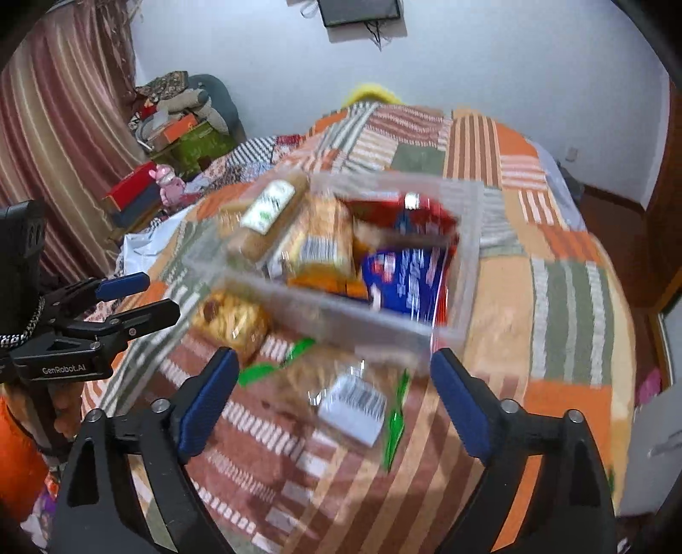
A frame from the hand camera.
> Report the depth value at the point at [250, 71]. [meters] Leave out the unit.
1.176
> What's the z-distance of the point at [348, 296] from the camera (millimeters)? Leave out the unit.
174
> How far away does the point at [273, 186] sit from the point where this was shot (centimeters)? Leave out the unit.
22.8
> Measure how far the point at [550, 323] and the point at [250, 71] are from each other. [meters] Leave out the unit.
1.815
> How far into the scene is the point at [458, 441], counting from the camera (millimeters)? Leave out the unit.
140
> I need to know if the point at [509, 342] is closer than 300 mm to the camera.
Yes
